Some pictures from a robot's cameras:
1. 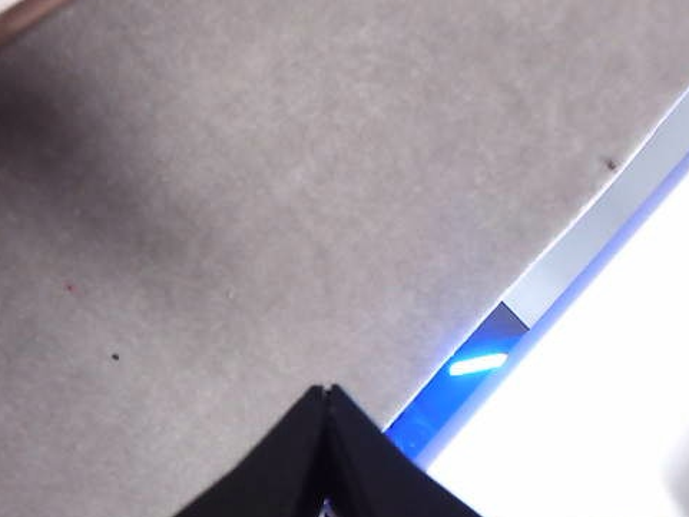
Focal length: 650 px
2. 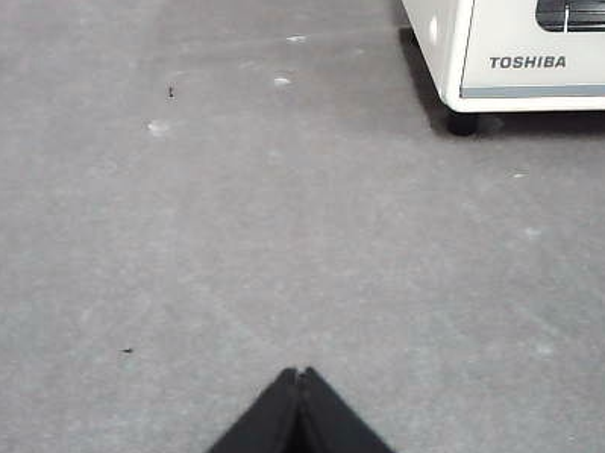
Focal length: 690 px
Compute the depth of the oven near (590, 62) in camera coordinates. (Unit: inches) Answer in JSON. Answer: {"value_in": 14.7}
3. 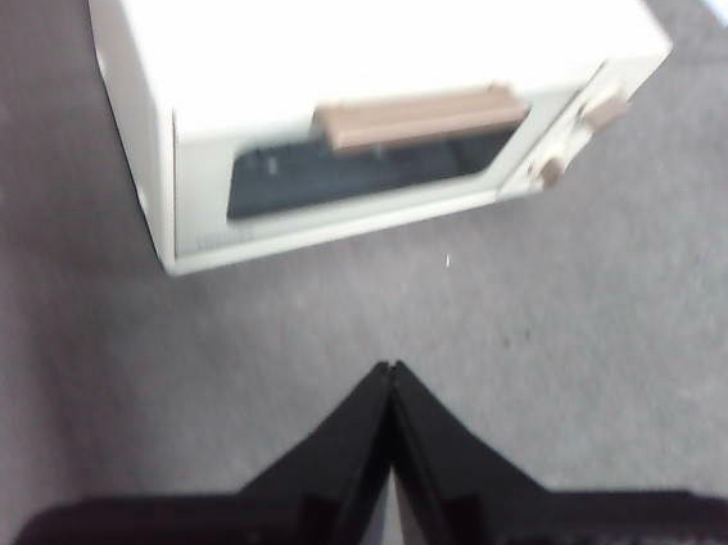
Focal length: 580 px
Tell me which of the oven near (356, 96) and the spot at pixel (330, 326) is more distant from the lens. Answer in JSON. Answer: {"value": "spot at pixel (330, 326)"}
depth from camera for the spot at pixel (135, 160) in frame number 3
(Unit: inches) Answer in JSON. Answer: {"value_in": 16.4}
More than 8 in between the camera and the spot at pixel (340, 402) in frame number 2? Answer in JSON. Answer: {"value": false}
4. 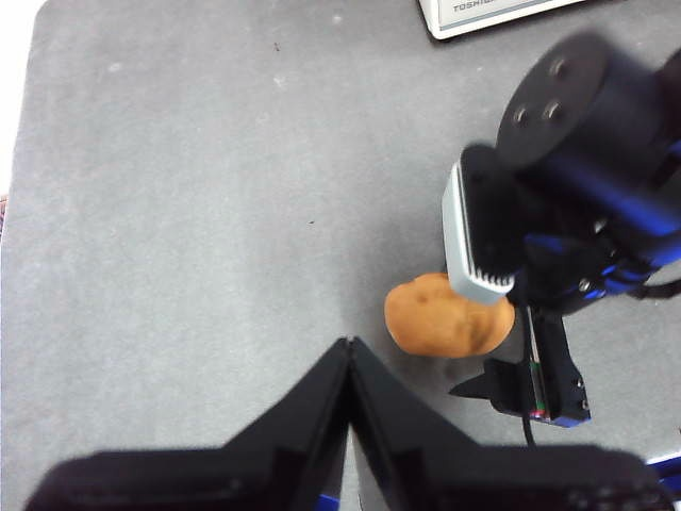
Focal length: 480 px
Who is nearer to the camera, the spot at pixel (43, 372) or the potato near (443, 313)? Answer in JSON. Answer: {"value": "potato near (443, 313)"}
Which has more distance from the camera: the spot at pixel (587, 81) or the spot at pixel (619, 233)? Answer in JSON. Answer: {"value": "spot at pixel (619, 233)"}
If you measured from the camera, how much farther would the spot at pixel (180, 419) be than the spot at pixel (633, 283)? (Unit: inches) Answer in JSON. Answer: {"value_in": 6.8}
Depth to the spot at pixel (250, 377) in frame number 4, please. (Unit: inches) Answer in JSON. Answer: {"value_in": 15.9}
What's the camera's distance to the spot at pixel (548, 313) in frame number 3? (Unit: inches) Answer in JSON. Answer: {"value_in": 21.1}
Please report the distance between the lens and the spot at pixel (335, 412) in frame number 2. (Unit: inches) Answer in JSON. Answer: {"value_in": 4.2}
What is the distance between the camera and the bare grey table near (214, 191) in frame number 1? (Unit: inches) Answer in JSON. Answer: {"value_in": 12.0}
